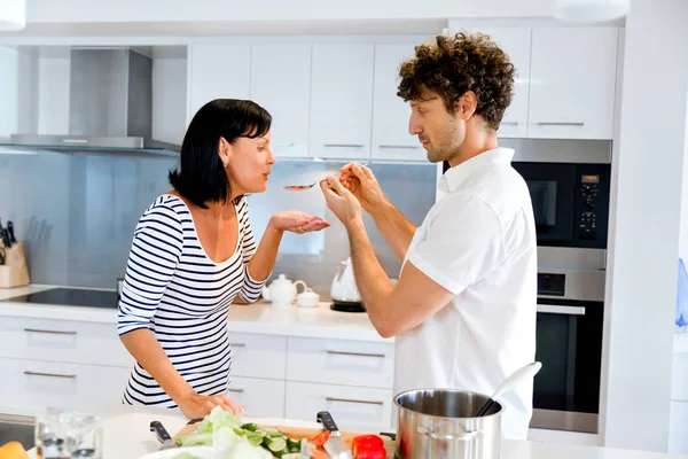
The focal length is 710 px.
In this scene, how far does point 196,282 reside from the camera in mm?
1742

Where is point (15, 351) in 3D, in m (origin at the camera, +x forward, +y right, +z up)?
(3.13, -1.46, -0.54)

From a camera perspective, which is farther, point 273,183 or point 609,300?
point 273,183

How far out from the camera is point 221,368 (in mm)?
1861

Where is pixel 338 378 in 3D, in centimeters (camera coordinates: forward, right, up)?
(287, -2, -60)

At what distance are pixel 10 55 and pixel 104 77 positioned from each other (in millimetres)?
594

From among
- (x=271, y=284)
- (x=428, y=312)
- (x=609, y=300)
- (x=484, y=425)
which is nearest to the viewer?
(x=484, y=425)

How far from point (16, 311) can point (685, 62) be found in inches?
116

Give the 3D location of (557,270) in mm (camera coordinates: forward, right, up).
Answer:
(2859, 865, -165)

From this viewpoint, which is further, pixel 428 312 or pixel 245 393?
pixel 245 393

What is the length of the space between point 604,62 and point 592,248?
29.0 inches

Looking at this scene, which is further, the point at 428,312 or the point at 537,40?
the point at 537,40

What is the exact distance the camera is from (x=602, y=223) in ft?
9.28

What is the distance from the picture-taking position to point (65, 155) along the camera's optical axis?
3.82 meters

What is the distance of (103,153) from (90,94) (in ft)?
1.30

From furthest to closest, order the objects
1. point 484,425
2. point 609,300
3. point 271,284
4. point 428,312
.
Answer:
point 271,284 > point 609,300 > point 428,312 > point 484,425

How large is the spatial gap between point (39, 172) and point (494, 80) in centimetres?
301

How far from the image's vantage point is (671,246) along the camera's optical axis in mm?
2699

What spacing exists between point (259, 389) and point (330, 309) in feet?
1.80

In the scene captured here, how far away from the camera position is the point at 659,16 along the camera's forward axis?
2.68m

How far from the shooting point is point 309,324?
2908mm

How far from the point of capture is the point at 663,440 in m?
2.75

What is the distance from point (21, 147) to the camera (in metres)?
3.63
